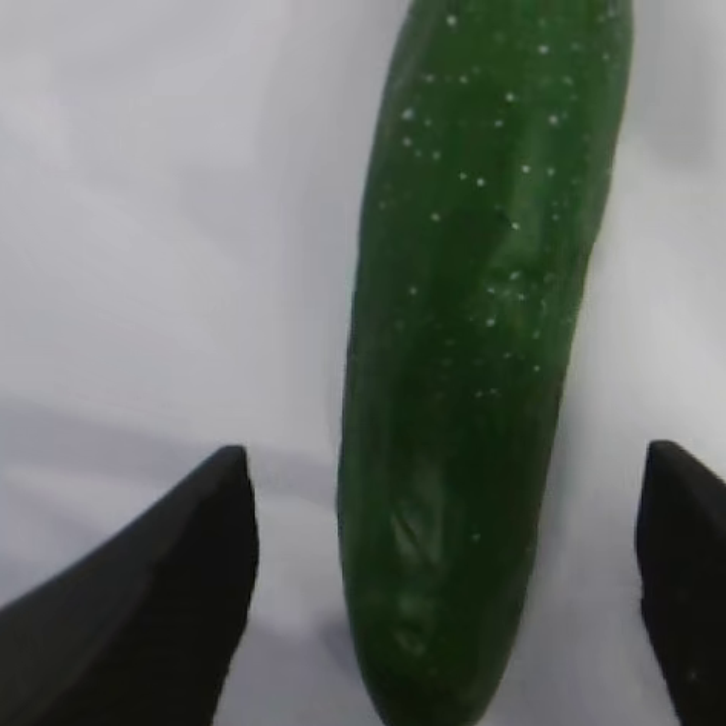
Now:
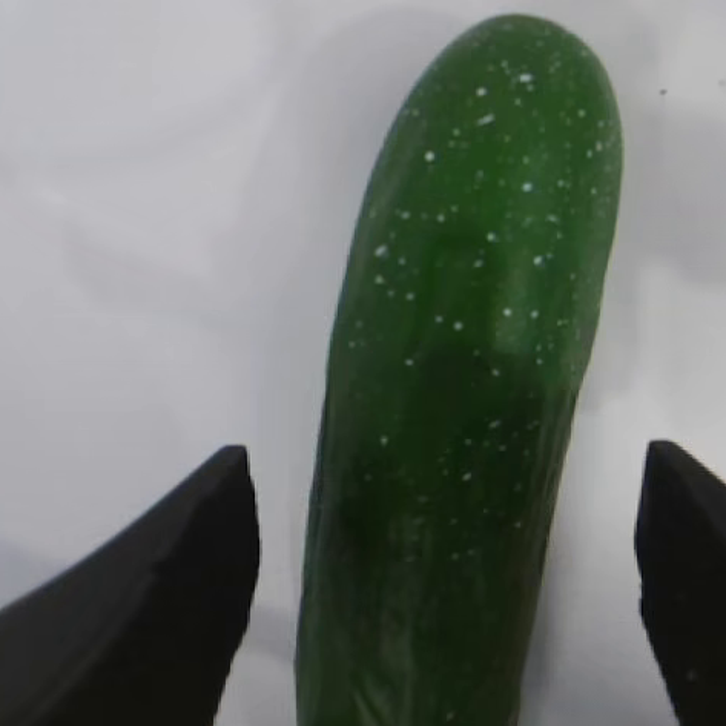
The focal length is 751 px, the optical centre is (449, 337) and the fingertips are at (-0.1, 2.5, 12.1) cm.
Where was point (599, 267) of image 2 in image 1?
[610, 132]
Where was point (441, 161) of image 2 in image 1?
[462, 25]
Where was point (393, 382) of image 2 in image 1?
[420, 238]
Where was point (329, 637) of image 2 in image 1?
[368, 471]
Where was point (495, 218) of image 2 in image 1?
[513, 80]
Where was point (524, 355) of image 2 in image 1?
[541, 210]
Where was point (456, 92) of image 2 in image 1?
out of view
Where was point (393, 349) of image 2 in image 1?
[420, 207]
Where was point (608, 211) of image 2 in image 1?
[619, 77]
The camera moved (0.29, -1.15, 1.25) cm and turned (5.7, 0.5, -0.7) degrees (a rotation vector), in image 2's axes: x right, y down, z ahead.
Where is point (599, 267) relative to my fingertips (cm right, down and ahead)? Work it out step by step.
Same point in image 1: (610, 132)
Lens distortion: small
Without the rotation = (610, 132) rotated by (-5.7, -0.5, 0.7) degrees = (602, 213)
Shift in y = 213 - 267 = -54 px
Pixels from centre = 213 - 337 = -124 px
Depth = (focal length * move down - pixels from centre * move ahead) / shift = (751 * (-1.15) - (-124) * 1.25) / (-54) = (-863.65 - (-155)) / (-54) = -708.65 / (-54) = 13.1 cm
Right of the camera = (x - centre x) * depth / focal length = (599 - 449) * 13.1 / 751 = 2.6 cm
Down from the camera = (y - centre y) * depth / focal length = (267 - 337) * 13.1 / 751 = -1.2 cm
Offset = (right, down, depth) - fingertips = (2.6, -1.2, 13.1) - (-0.1, 2.5, 12.1) = (2.7, -3.7, 1.0) cm
If I closed now, would that point be between the fingertips? no
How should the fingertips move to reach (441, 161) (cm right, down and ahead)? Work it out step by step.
Same point in image 1: (462, 25)
Lens distortion: small
Without the rotation = (462, 25) rotated by (-5.7, -0.5, 0.7) degrees = (458, 110)
Shift in y = 110 - 161 = -51 px
Pixels from centre = 110 - 337 = -227 px
Depth = (focal length * move down - pixels from centre * move ahead) / shift = (751 * (-1.15) - (-227) * 1.25) / (-51) = (-863.65 - (-283.75)) / (-51) = -579.9 / (-51) = 11.4 cm
Right of the camera = (x - centre x) * depth / focal length = (441 - 449) * 11.4 / 751 = -0.1 cm
Down from the camera = (y - centre y) * depth / focal length = (161 - 337) * 11.4 / 751 = -2.7 cm
Offset = (right, down, depth) - fingertips = (-0.1, -2.7, 11.4) - (-0.1, 2.5, 12.1) = (0.0, -5.2, -0.7) cm
If I closed now, would that point be between the fingertips? no
